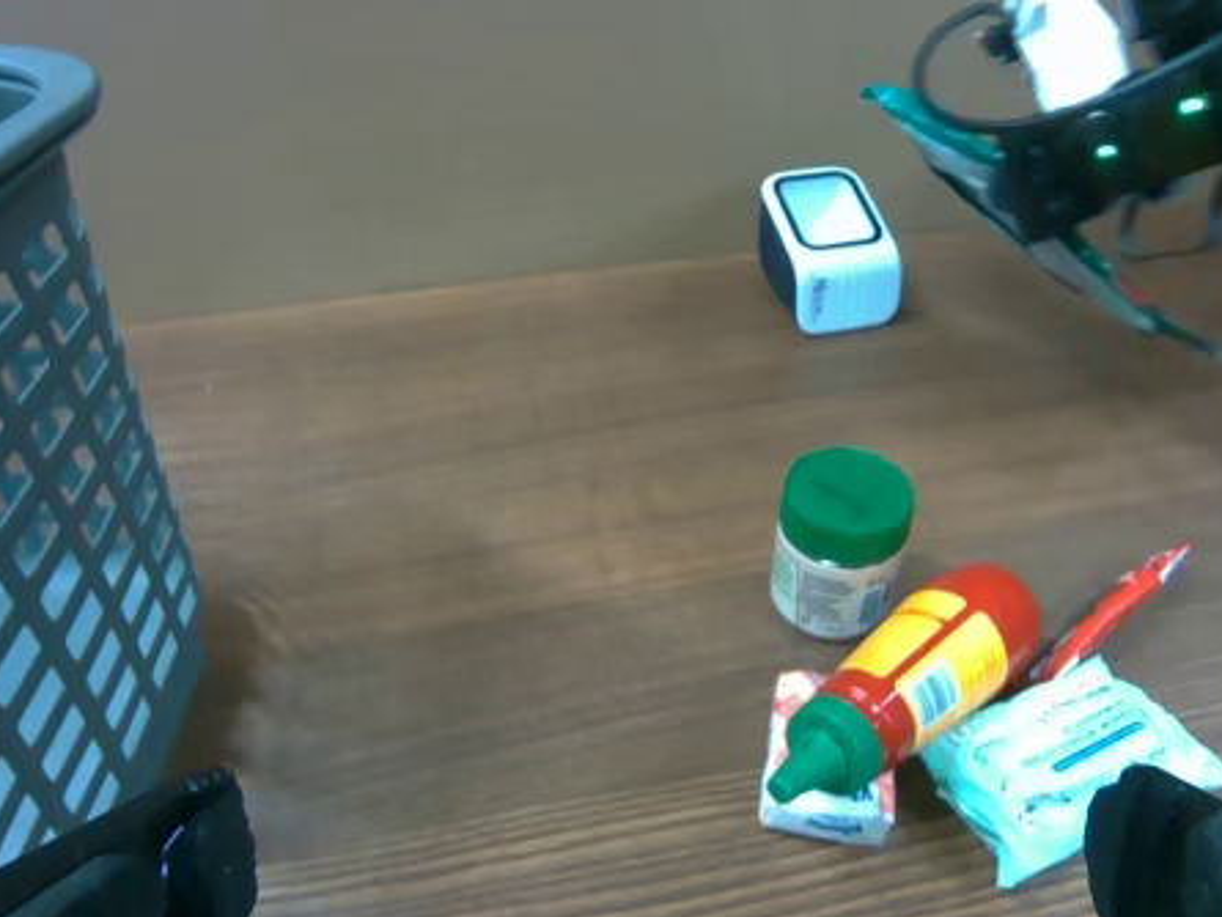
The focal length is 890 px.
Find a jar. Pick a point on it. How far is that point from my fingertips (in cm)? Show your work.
Where the fingertips would meet: pixel (675, 812), depth ≈ 9.5 cm
Jar: pixel (849, 490), depth ≈ 44.7 cm
Forward = object depth - fingertip depth = 44.7 - 9.5 = 35.2 cm
Right of the fingertips ≈ 8.4 cm
Down from the fingertips ≈ -3.7 cm
Straight-line distance = √(forward² + right² + down²) = √(35.2² + 8.4² + (-3.7)²) = 36.4 cm
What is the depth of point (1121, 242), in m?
0.807
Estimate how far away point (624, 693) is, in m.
0.457
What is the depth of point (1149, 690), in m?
0.456
